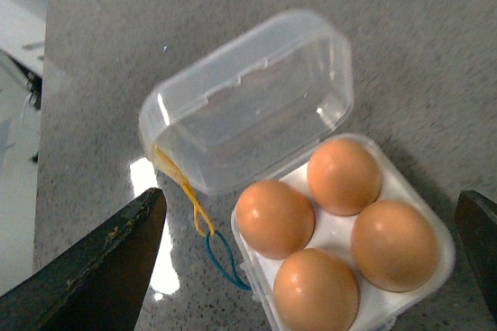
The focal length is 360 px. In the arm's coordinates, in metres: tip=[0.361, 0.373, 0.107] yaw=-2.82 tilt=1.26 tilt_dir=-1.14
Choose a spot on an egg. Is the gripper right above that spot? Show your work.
Egg: pixel (317, 294)
Spot straight below the gripper: (354, 292)
Error right in the picture ~ -0.016 m
Error up in the picture ~ -0.003 m
Picture right, in the arm's axes = (cos(yaw), sin(yaw)) = (cos(-2.82), sin(-2.82)) = (-0.949, -0.316)
Picture up, in the arm's axes = (-sin(yaw), cos(yaw)) = (0.316, -0.949)
Move = error right * picture right + error up * picture up = -0.016 * (-0.949, -0.316) + (-0.003) * (0.316, -0.949) = (0.014, 0.008) m
New position = tip + move = (0.361, 0.373) + (0.014, 0.008) = (0.375, 0.381) m
Distance to move = sqrt(0.014**2 + 0.008**2) = 0.016 m
Lined up (within 0.02 m)? 0.016 < 0.02, so yes
